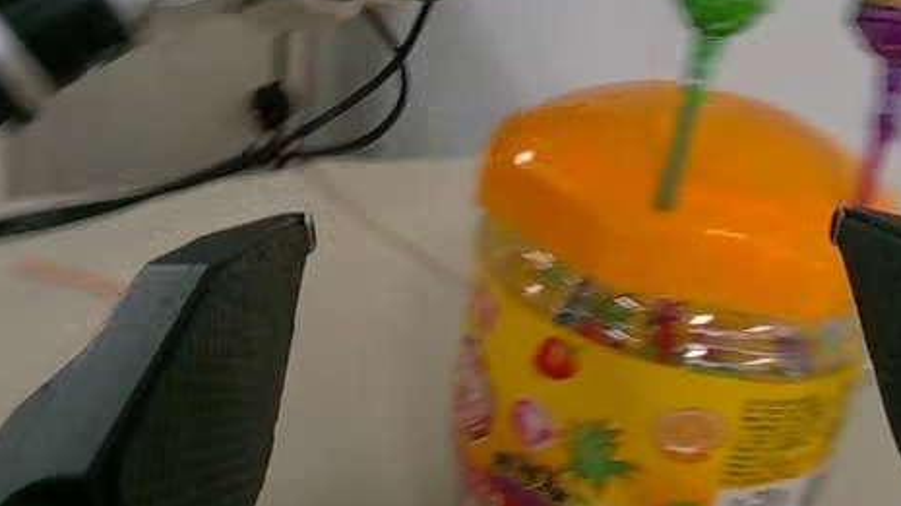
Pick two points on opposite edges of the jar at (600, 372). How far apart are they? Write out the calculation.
Actual size: about 12.3 cm
Edges: (458, 371), (855, 376)
Size in pixels = sqrt((855 - 458)^2 + (376 - 371)^2) = 397 px
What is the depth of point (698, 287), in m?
0.20
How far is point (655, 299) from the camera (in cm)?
20.1
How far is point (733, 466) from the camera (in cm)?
21.1
